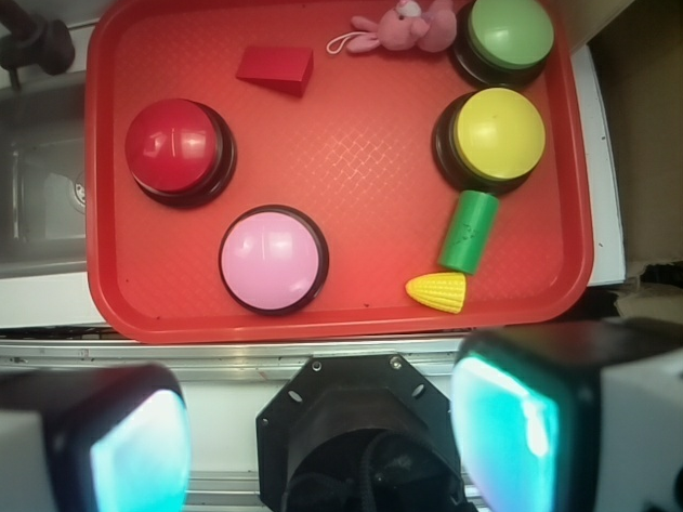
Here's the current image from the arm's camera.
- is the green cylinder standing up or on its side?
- On its side.
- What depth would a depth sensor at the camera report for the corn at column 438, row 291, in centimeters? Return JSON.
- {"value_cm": 27.6}
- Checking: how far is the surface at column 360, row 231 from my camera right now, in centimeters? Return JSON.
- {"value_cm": 29.3}
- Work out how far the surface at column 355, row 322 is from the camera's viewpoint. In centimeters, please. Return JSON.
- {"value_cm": 27.8}
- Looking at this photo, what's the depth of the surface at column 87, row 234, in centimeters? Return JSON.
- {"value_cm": 27.6}
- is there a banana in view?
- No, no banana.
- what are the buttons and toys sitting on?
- They're on a red plastic tray.
